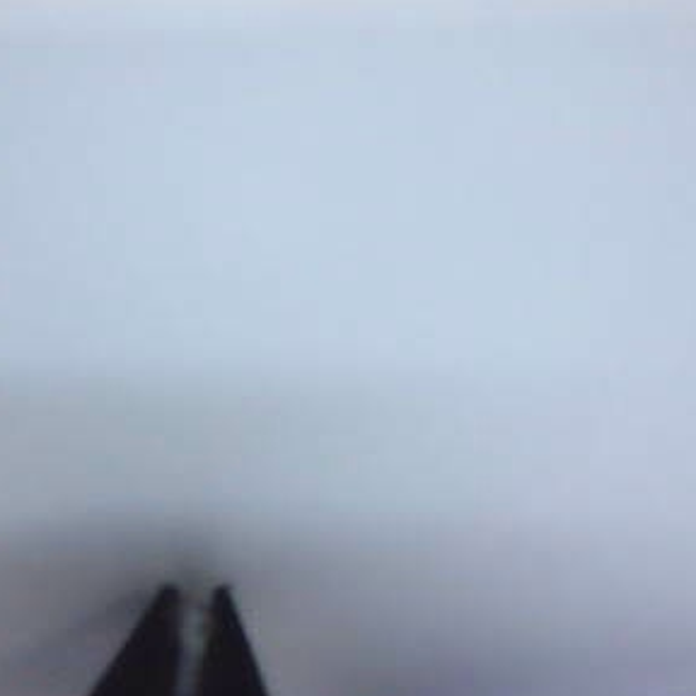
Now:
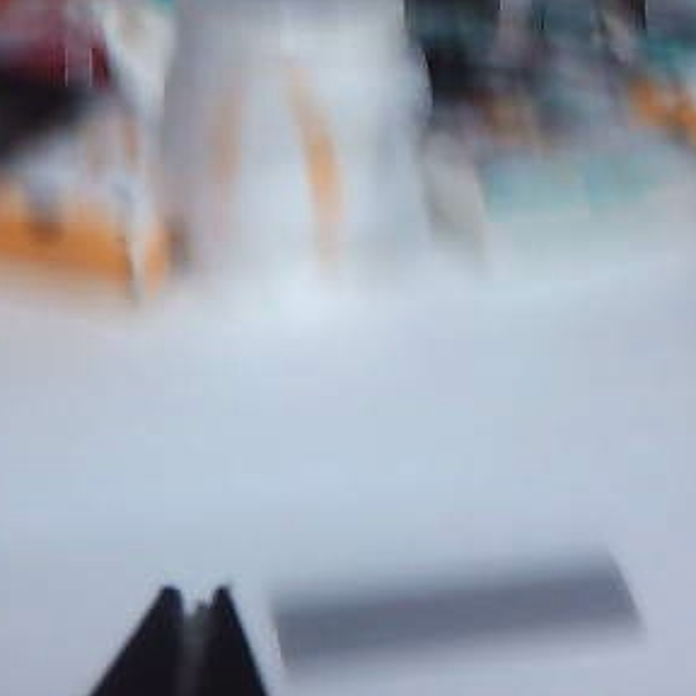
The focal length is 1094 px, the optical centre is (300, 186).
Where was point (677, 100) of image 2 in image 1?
out of view
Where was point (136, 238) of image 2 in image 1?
out of view
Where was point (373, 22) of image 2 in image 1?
out of view
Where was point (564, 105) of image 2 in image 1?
out of view
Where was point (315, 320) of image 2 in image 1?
out of view
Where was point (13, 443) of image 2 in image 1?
out of view
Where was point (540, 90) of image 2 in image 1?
out of view
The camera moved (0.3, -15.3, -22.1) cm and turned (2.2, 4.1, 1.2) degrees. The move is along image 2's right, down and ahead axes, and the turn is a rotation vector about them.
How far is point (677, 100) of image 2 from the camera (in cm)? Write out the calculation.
Match in image 1: out of view, so can't triangulate
Estimated depth ≈ 54.0 cm
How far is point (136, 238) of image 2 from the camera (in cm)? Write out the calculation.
Match in image 1: out of view, so can't triangulate
Estimated depth ≈ 40.5 cm
